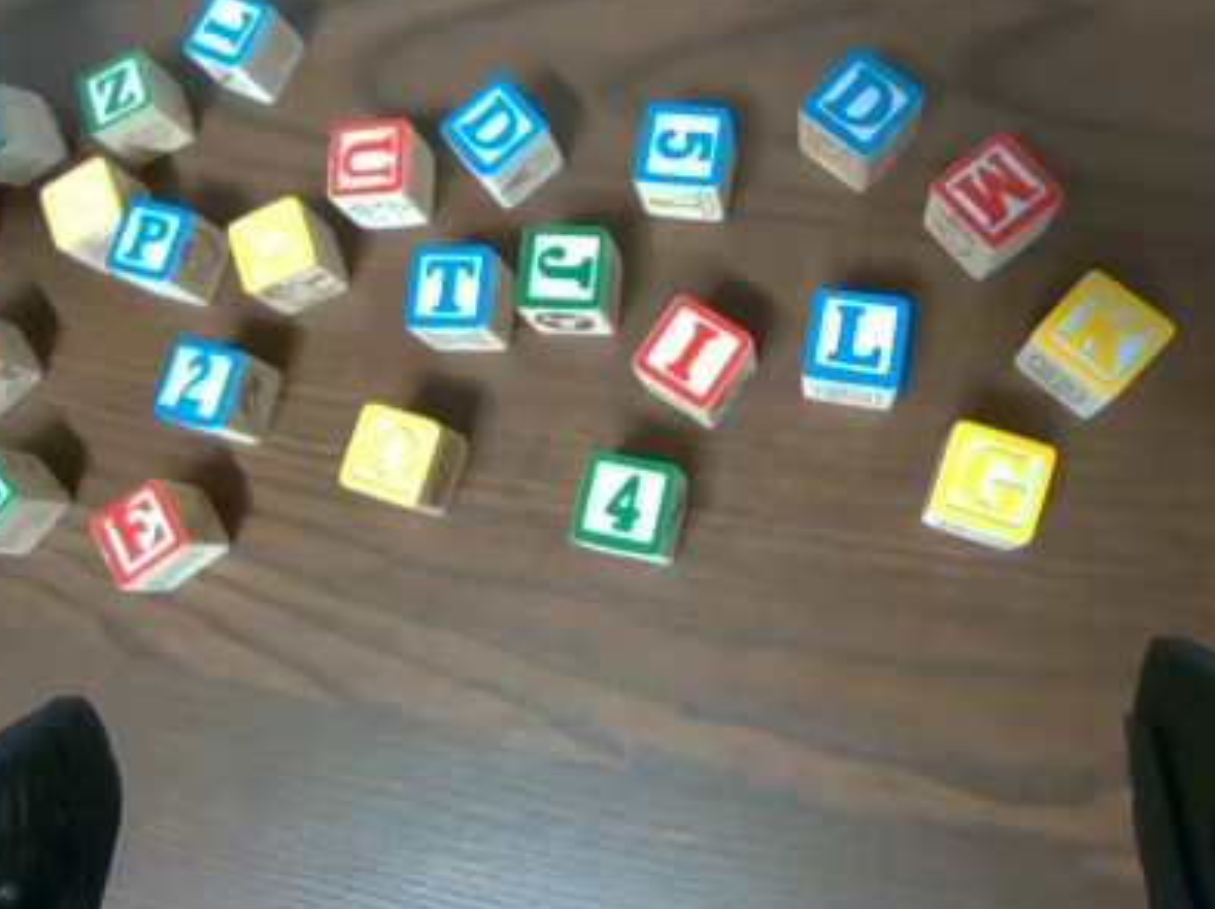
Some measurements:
Query: Compute the depth of the block near (1089, 347) in camera coordinates.
a. 460mm b. 302mm
Result: b.
Query: how wide would u say the block near (1089, 347) is
a. 20mm b. 37mm
Result: b.
